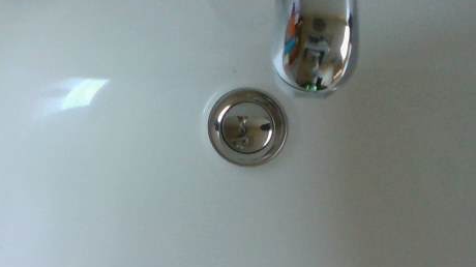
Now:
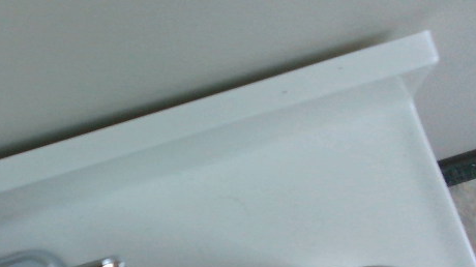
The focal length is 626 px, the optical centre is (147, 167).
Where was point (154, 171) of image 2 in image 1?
out of view
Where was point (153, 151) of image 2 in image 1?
out of view
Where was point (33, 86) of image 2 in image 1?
out of view
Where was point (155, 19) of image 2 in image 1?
out of view
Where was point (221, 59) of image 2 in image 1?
out of view
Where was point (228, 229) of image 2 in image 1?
out of view
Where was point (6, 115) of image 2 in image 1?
out of view
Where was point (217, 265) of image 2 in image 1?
out of view
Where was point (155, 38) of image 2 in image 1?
out of view
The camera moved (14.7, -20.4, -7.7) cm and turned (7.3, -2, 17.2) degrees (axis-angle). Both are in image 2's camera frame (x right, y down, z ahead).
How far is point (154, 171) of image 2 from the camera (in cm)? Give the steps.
Same point in image 1: out of view, so can't triangulate
Depth by eye ≈ 37.6 cm
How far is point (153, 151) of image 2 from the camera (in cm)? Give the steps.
Same point in image 1: out of view, so can't triangulate
Depth by eye ≈ 35.9 cm
